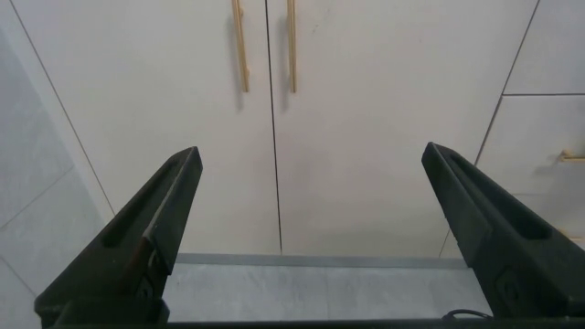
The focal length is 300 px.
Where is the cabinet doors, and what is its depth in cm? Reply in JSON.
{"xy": [366, 137], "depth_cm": 54.3}
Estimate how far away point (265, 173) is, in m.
0.593
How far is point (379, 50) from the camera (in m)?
0.458
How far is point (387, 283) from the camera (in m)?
0.776
